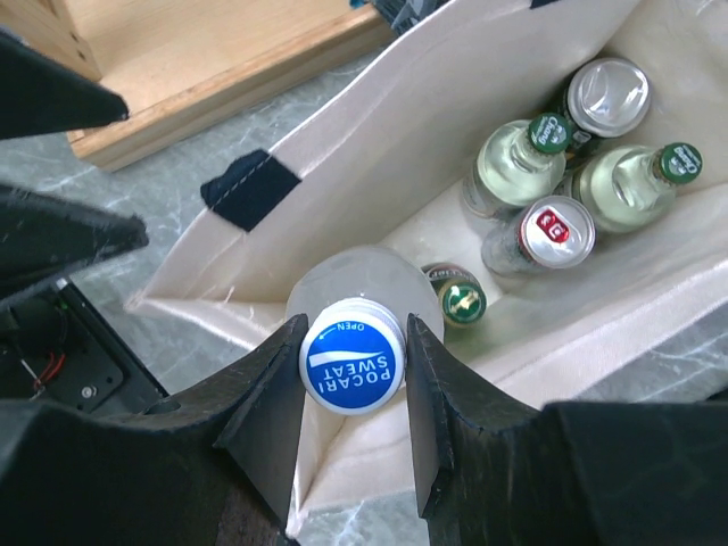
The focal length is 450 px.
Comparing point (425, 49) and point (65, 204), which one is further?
point (425, 49)

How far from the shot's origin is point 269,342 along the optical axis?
116mm

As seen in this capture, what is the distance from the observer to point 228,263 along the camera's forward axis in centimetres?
22.4

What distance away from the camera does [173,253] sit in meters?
0.20

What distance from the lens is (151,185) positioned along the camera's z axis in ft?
1.53

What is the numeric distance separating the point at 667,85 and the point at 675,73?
13mm

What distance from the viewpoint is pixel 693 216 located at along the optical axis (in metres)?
0.30

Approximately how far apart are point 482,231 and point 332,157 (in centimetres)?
25.3

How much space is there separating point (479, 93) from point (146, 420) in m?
0.28

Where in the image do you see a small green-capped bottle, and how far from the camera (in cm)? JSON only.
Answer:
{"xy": [461, 299], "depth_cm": 25.8}

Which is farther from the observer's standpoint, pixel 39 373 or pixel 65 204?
pixel 39 373

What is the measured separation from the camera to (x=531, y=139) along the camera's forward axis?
28.1cm

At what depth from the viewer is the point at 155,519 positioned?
0.175ft

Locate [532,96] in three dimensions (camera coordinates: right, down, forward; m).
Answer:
(0.116, -0.126, 0.321)

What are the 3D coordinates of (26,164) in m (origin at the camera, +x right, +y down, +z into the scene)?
(-0.371, -0.114, 0.473)

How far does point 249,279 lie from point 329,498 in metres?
0.12

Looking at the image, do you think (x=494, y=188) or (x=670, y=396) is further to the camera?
(x=670, y=396)

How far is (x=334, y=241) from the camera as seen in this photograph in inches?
13.12
